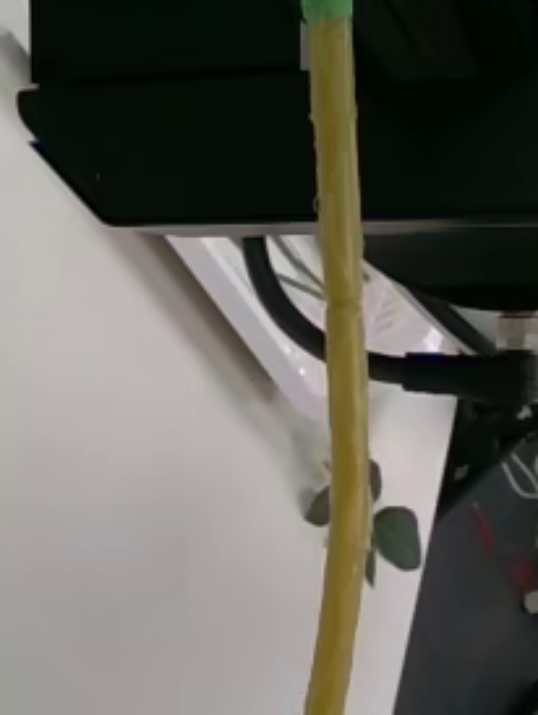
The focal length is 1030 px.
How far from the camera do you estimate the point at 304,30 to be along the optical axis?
4.95 inches

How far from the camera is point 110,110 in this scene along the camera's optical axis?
13.6 cm

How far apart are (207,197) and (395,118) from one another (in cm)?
2.6

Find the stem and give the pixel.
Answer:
[327,593]

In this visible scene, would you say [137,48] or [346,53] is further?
[137,48]

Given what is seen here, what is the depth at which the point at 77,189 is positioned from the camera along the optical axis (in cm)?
13.8

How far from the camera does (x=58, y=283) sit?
60.4cm

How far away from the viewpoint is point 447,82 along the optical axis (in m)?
0.122

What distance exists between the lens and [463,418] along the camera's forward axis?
41.52 inches

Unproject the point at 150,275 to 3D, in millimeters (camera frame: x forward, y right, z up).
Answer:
(686, -78, 54)

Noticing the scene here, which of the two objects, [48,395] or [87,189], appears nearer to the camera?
[87,189]

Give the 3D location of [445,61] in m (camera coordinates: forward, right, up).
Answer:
(0.116, 0.020, 0.034)

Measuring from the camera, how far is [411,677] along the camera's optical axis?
2234 millimetres

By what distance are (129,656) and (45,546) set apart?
0.070 meters

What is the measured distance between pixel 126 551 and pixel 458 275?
40.0 cm

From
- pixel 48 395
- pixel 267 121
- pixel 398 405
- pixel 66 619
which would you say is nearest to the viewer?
pixel 267 121

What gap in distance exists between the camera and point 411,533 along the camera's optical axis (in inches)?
31.30

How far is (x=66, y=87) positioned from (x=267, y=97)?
2.8 cm
